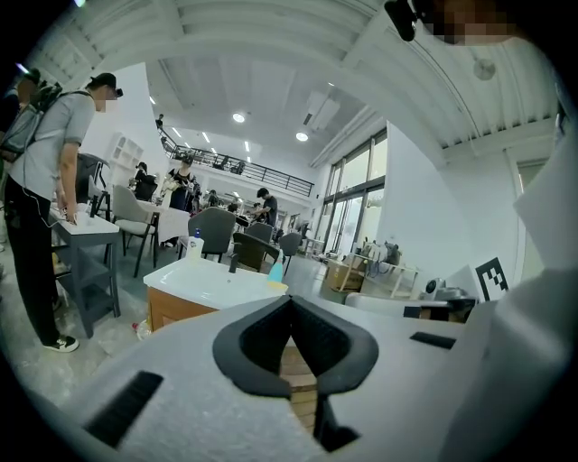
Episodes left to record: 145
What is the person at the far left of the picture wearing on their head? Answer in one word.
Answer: Cap
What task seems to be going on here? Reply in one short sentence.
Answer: The gripper is being held near a white-topped table with bottles on it, but the exact task isn't clear.
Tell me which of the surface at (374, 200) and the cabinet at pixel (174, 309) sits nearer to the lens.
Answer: the cabinet at pixel (174, 309)
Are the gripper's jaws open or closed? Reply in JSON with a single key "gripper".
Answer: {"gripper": "open"}
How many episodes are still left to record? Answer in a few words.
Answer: 145 episodes
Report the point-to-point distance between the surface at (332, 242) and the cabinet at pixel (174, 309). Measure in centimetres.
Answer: 467 centimeters
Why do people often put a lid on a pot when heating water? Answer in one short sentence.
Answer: A lid keeps heat in, so the water boils faster.
